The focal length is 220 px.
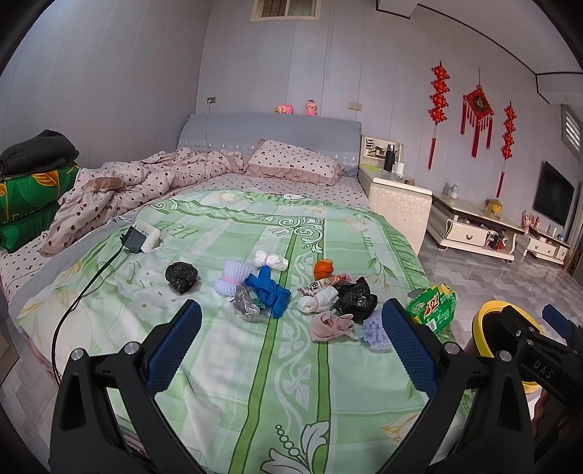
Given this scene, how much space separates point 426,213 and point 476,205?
5.174ft

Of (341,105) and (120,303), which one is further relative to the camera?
(341,105)

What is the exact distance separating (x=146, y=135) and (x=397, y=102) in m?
2.67

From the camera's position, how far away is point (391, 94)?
1.95 metres

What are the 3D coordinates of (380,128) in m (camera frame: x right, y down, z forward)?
(0.978, -1.200, 2.150)

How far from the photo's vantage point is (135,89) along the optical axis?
1.32 meters

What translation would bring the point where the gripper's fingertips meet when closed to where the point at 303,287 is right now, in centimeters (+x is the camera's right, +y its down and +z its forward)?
(2.4, 7.6, 35.5)

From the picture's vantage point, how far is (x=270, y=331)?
1.129 feet

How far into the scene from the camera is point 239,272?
1.423 feet

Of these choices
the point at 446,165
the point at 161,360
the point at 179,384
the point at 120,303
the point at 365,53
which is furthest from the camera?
the point at 446,165

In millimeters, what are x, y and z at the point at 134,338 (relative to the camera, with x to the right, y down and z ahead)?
(-246, 158, 258)

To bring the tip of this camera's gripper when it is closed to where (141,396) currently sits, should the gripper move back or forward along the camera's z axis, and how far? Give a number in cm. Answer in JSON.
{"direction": "back", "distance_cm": 8.9}

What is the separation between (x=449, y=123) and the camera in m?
1.92

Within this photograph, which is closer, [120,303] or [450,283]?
[120,303]

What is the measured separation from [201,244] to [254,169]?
1.31 m

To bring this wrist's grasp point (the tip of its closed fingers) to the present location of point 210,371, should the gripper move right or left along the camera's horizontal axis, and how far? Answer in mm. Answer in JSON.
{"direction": "left", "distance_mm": 112}

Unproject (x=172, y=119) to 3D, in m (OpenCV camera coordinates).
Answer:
(-1.350, -1.316, 2.005)

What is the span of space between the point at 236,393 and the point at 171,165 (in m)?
1.81

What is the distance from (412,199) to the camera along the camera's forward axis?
1316mm

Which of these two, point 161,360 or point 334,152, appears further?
point 334,152

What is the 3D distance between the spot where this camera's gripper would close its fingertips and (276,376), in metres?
0.20

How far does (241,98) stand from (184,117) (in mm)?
724

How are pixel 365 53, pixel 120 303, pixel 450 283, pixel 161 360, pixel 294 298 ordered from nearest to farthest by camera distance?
pixel 161 360 → pixel 120 303 → pixel 294 298 → pixel 450 283 → pixel 365 53

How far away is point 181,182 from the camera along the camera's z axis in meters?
1.27

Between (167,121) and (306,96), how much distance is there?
5.145 ft

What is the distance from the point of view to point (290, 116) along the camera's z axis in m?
2.13

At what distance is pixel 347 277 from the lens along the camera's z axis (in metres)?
0.47
